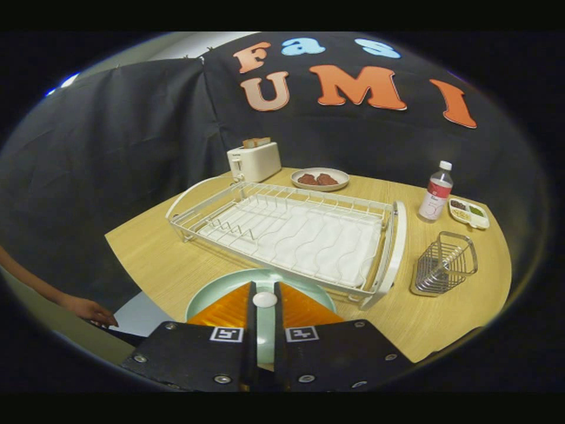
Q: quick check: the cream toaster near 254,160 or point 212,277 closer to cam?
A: point 212,277
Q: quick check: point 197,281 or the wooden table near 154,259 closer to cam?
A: point 197,281
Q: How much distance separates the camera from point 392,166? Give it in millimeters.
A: Estimated at 568mm.
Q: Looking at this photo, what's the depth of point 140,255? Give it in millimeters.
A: I'd estimate 320mm.
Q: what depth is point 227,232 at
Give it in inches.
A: It's about 15.5in away.
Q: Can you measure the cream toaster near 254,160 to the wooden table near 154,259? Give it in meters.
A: About 0.452m apart.
